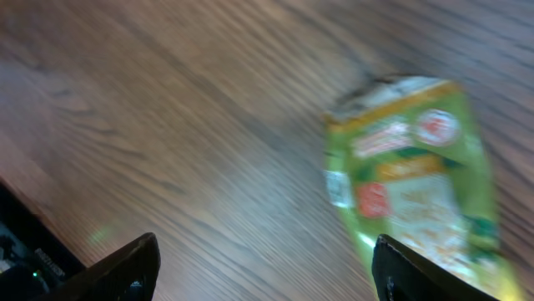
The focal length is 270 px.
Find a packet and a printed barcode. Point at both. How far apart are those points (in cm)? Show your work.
Packet: at (410, 189), depth ~ 11.5 cm
Printed barcode: at (338, 184), depth ~ 12.6 cm
Difference in the image plane ~ 2.8 cm
Depth difference = 12.6 - 11.5 = 1.1 cm
Total distance = sqrt(difference in the image plane**2 + depth difference**2) = sqrt(2.8**2 + 1.1**2) = 3.0 cm
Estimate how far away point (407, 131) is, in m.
0.11
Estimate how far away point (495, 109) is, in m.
0.13
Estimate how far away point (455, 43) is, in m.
0.13
